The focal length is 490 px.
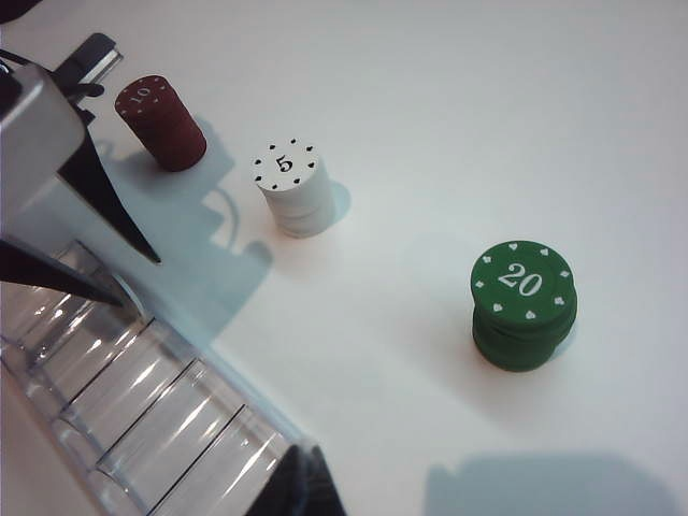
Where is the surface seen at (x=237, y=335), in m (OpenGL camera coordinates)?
(-0.064, -0.045, -0.275)

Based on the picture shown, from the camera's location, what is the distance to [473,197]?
287mm

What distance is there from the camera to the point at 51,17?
540 millimetres

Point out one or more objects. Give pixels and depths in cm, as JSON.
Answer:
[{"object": "box", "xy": [162, 413], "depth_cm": 26.0}]

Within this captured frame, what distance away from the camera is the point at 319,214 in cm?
28.5

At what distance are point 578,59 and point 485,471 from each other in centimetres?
26.5

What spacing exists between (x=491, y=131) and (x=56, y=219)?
313 millimetres

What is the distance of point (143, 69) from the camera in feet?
1.444

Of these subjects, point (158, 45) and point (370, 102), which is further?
point (158, 45)

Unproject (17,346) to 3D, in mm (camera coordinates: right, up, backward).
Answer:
(-206, -56, -304)

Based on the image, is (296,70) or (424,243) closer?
(424,243)

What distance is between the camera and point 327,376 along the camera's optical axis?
250 mm

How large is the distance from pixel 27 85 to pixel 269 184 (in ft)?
0.378

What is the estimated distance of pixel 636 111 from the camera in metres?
0.291

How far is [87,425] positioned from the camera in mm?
266

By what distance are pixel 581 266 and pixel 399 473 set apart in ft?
0.447

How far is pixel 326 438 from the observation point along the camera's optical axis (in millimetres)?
234
